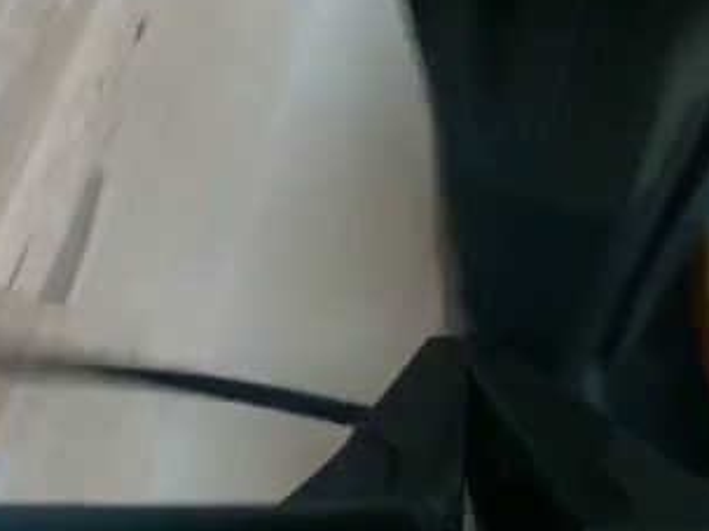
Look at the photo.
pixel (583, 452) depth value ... 6.9 cm
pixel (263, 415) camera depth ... 14.7 cm
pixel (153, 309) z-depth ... 14.9 cm
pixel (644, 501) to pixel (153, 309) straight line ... 10.9 cm
